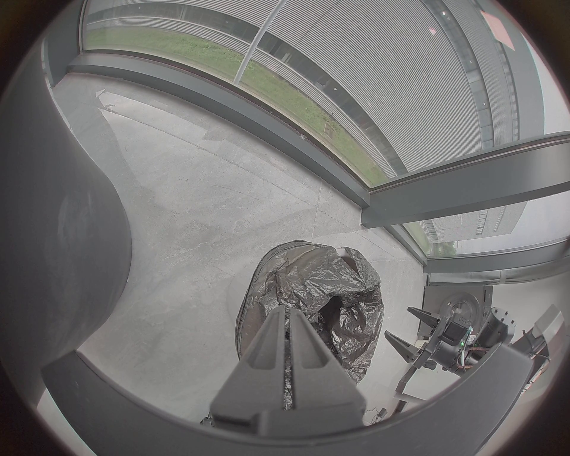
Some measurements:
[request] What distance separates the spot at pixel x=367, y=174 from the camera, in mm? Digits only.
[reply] 558
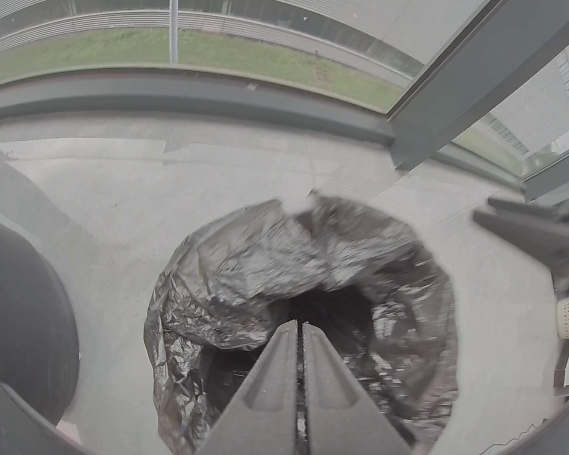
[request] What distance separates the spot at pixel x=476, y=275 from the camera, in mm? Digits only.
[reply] 519
